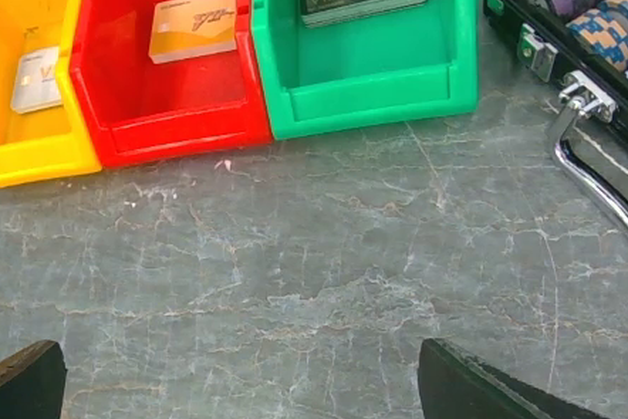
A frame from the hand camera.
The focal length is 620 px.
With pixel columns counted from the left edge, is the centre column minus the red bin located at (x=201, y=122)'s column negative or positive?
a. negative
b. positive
b. positive

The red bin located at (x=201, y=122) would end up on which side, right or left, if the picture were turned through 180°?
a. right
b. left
a. right

